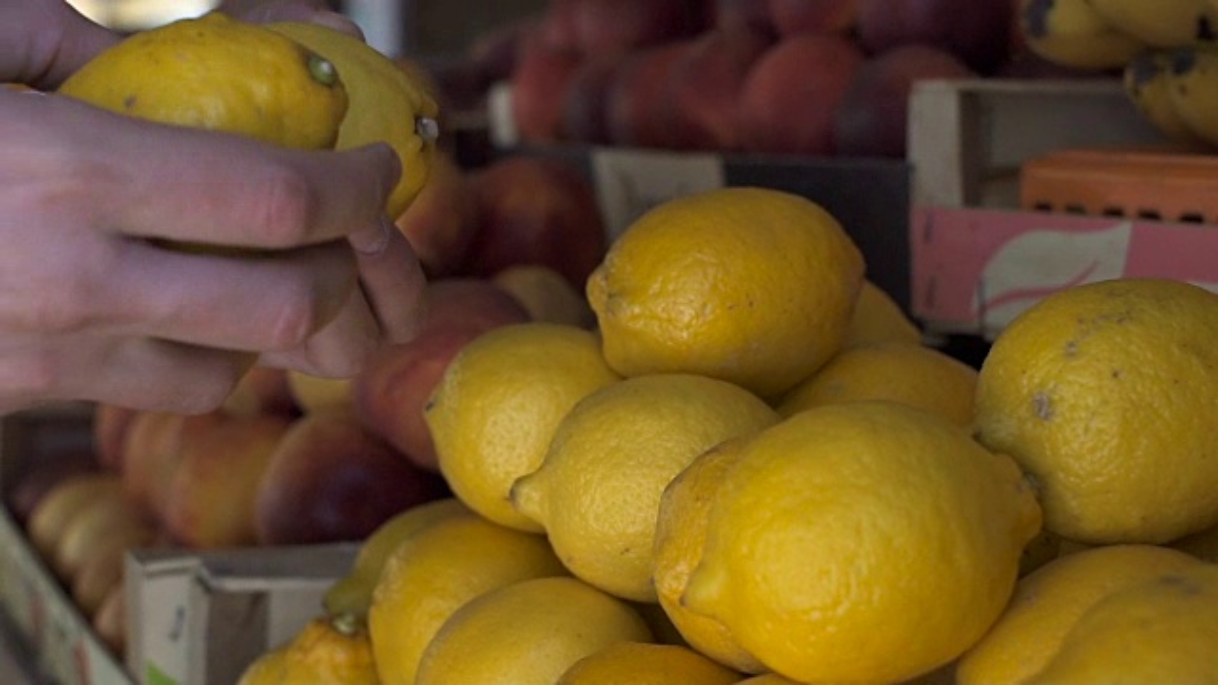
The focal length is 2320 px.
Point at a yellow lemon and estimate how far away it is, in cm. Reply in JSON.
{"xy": [219, 80], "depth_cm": 60.3}
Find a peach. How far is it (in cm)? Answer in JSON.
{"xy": [335, 484], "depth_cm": 103.6}
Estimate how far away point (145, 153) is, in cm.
55.6
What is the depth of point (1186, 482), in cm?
60.9
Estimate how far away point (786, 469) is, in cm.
57.9
